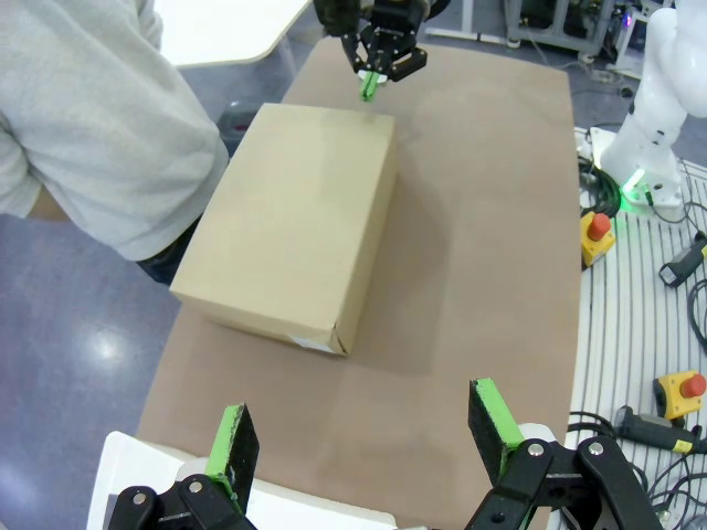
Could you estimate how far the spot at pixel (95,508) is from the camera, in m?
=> Approx. 0.359 m
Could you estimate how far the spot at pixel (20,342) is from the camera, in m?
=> Approx. 1.664 m
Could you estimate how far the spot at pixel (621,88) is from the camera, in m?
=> Approx. 1.861 m
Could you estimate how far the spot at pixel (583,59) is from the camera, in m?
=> Approx. 1.939 m
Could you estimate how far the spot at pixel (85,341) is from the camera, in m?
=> Approx. 1.623 m
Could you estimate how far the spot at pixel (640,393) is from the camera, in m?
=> Approx. 0.569 m
